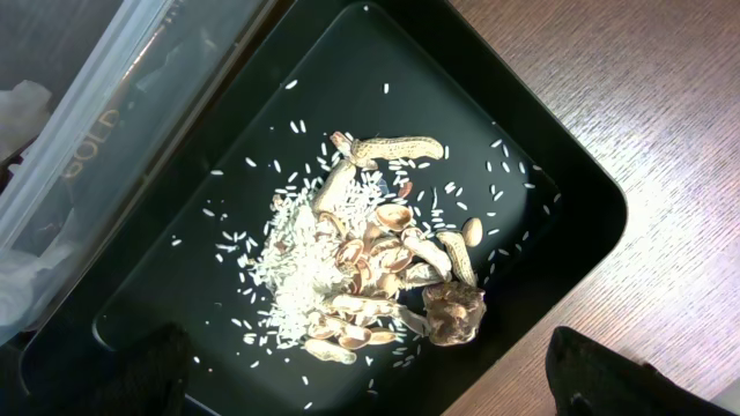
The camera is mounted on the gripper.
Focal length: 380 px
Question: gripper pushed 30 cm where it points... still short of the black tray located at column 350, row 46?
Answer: No.

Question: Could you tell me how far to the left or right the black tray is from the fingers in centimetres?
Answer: 0.9 left

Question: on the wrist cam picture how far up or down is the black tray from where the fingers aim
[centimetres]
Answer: 6.6 up

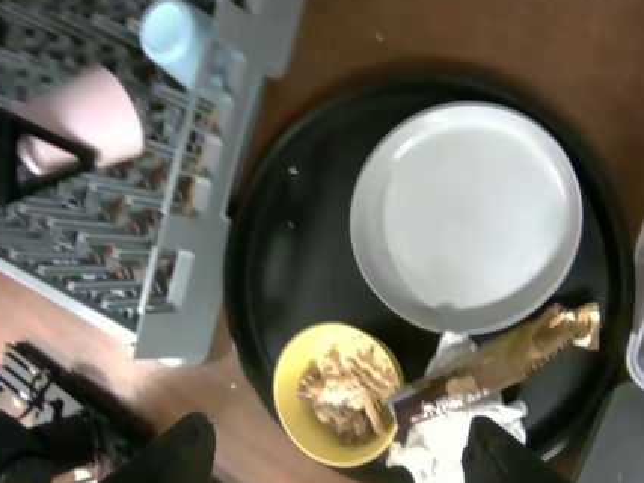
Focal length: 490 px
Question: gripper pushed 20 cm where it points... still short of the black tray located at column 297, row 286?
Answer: Yes.

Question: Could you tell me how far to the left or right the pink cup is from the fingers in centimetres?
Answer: 20.0 left

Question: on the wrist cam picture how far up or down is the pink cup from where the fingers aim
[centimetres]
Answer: 1.8 up

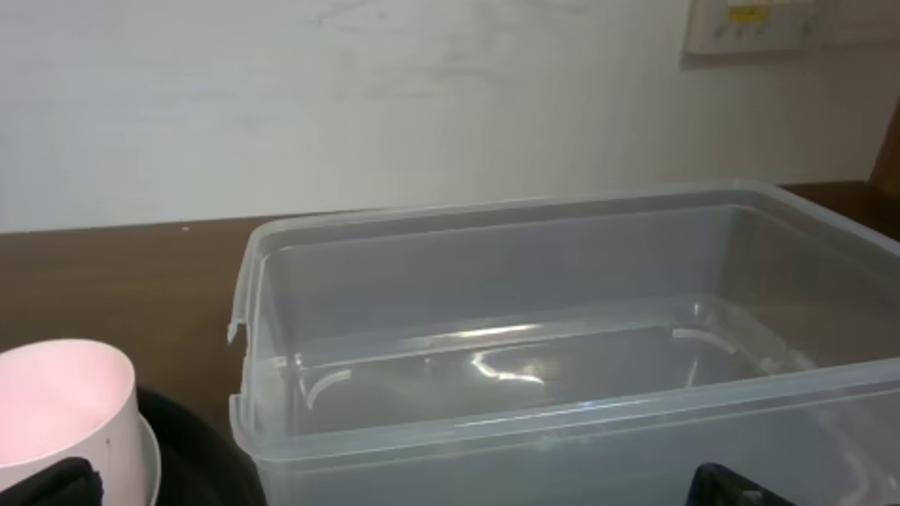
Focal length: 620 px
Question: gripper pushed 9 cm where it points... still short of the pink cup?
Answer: Yes.

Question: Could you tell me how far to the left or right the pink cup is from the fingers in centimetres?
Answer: 15.7 left

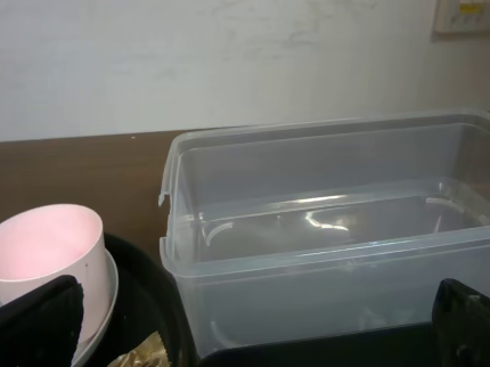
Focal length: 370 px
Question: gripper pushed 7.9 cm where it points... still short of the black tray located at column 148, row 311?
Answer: Yes.

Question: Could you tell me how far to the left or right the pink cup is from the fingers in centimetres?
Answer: 15.7 left

